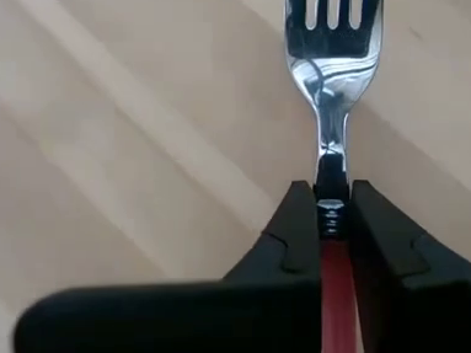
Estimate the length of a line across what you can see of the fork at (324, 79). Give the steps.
Actual span ≈ 2.1 cm
Edges: (294, 79), (370, 80)
Apparent span = √((370 − 294)² + (80 − 79)²) = 76 px
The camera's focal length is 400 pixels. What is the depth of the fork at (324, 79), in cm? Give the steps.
Distance = focal length × actual span / apparent span = 400 × 2.1 / 76 = 11.1 cm
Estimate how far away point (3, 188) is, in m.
0.152
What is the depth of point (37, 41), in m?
0.158
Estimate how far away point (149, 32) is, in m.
0.155
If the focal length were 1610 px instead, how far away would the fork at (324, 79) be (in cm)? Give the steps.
Distance = focal length × actual span / apparent span = 1610 × 2.1 / 76 = 44.5 cm
